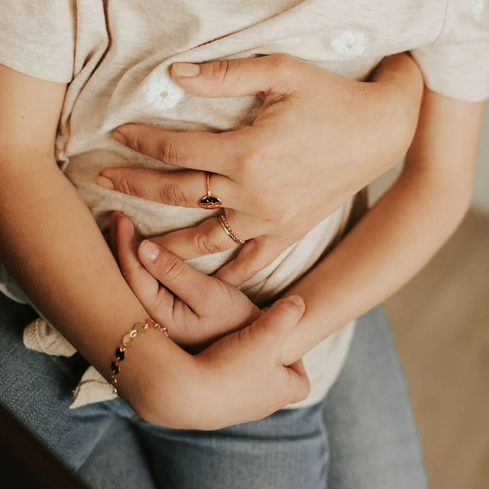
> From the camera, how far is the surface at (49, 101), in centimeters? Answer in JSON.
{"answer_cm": 36.6}
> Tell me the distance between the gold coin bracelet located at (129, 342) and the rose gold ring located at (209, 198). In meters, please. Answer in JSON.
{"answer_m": 0.087}
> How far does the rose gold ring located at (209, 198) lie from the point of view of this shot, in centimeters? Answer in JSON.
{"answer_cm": 37.3}
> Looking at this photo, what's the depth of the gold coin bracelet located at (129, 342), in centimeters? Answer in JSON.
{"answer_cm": 36.6}
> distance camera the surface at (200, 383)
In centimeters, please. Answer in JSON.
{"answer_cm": 36.8}
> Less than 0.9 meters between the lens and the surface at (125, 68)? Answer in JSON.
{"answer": true}
